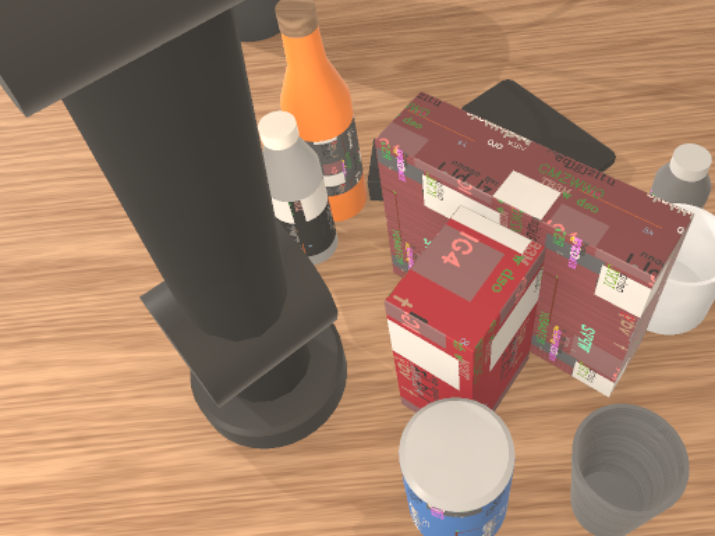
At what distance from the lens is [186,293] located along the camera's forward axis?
1.396 feet

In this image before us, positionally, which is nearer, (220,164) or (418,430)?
(220,164)

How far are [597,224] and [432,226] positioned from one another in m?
0.140

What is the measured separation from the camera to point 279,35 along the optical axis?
88.7cm

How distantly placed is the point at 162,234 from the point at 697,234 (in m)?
0.455

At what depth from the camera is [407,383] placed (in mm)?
567

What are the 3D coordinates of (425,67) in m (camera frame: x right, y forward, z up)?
(0.077, 0.829, 0.228)

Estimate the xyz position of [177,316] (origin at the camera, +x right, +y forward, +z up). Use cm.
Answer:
(-11.6, 49.0, -3.1)

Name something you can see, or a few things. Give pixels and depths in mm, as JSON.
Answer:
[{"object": "cup", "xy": [625, 469], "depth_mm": 547}, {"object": "bottle", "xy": [321, 106], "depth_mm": 602}, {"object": "can", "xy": [457, 472], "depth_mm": 469}]

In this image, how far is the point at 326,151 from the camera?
2.097 feet

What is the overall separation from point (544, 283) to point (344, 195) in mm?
234

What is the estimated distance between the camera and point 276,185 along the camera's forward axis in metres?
0.606

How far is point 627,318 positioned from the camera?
495mm

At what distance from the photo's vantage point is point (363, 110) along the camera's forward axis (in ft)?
2.634

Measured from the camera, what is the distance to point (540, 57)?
81.7cm

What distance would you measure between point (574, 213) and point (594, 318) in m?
0.088
